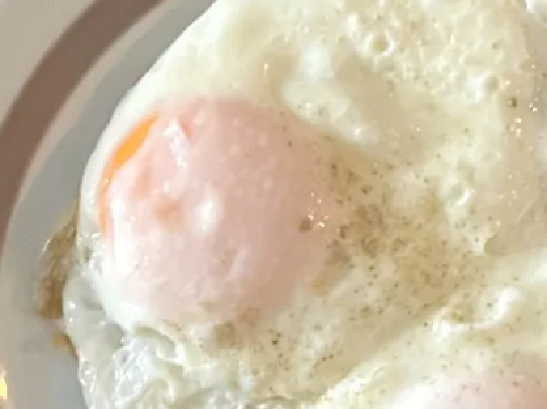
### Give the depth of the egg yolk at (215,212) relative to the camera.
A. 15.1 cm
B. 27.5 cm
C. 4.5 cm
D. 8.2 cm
B

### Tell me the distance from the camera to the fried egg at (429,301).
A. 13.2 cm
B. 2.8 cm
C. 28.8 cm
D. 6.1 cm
C

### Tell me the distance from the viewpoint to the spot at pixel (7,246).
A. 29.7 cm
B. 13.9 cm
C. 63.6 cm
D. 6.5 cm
A

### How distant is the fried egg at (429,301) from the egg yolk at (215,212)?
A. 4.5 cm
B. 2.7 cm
A

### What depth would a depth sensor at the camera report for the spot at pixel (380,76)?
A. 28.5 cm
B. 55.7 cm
A

